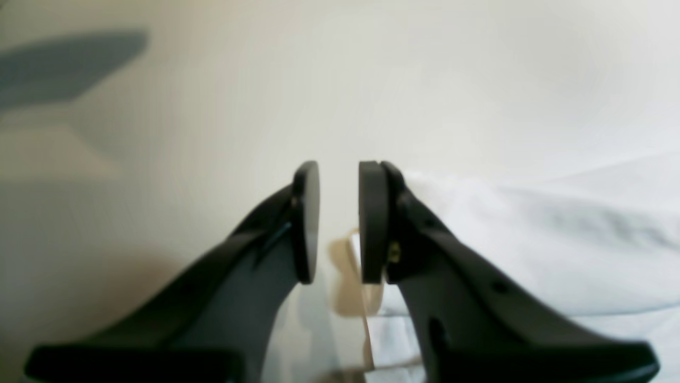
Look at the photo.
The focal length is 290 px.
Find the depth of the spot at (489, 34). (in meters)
0.262 meters
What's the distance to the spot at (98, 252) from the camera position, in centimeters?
27.5 centimeters
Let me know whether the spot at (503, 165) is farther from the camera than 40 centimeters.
No
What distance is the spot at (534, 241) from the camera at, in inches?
8.7 inches
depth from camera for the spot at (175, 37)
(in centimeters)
31.5 centimeters
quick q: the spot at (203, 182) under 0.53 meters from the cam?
Yes
